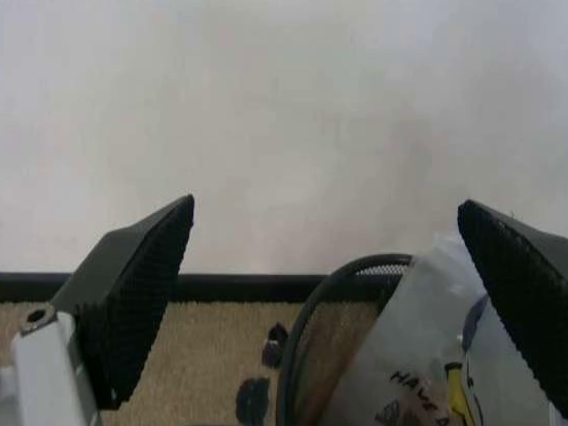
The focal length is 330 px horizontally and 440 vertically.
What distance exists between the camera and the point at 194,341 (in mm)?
546

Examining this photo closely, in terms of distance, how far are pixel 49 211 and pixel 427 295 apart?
49.1cm

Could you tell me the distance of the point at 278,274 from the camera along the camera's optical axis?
57.1 centimetres

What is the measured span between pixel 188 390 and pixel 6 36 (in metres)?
0.392

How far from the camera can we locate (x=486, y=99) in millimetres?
413

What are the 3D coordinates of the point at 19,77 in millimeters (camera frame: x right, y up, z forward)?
(-288, 111, 373)

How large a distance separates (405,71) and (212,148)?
249 mm

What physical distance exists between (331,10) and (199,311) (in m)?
0.413

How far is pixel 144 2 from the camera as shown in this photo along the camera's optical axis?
13.33 inches

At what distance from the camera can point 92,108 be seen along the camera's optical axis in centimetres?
39.6

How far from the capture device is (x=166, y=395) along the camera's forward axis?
497 millimetres

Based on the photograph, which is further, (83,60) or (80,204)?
(80,204)

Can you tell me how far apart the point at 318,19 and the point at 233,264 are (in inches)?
12.53

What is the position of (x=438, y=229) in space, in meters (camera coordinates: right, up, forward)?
(0.253, -0.021, 0.533)

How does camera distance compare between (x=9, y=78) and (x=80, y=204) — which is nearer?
(x=9, y=78)

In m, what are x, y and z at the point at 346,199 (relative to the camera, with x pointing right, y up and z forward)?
(0.093, 0.015, 0.489)

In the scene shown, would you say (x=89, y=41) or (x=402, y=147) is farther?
(x=402, y=147)

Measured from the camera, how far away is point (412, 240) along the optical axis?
21.35 inches

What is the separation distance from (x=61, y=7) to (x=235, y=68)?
0.174 metres

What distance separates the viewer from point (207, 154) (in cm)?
43.8

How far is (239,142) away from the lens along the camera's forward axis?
430 mm
